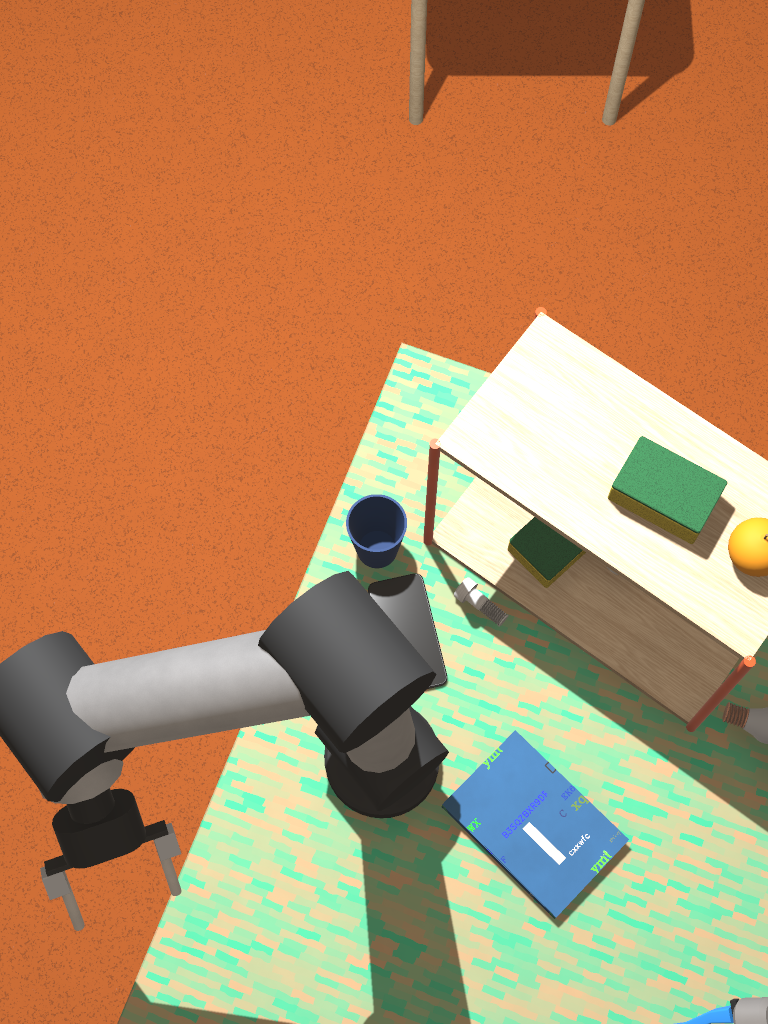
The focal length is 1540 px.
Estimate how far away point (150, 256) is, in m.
2.924
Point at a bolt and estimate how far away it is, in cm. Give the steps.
Location: (479, 601)
Opposite edges: (459, 585), (504, 621)
Apparent span = √((504 − 459)² + (621 − 585)²) = 58 px
True span ≈ 7.2 cm
Depth = focal length × true span / apparent span = 1540 × 7.2 / 58 = 191.2 cm
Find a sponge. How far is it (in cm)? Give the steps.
Location: (667, 489)
Opposite edges: (623, 466), (710, 513)
Apparent span = √((710 − 623)² + (513 − 466)²) = 99 px
True span ≈ 10.2 cm
Depth = focal length × true span / apparent span = 1540 × 10.2 / 99 = 158.7 cm
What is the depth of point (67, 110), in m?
3.035
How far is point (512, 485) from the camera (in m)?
1.647
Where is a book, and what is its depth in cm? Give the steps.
Location: (535, 824)
Opposite edges: (477, 768), (591, 879)
Apparent span = √((591 − 477)² + (879 − 768)²) = 159 px
True span ≈ 18.5 cm
Depth = focal length × true span / apparent span = 1540 × 18.5 / 159 = 179.2 cm
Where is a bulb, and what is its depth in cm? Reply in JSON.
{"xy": [748, 720], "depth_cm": 185.6}
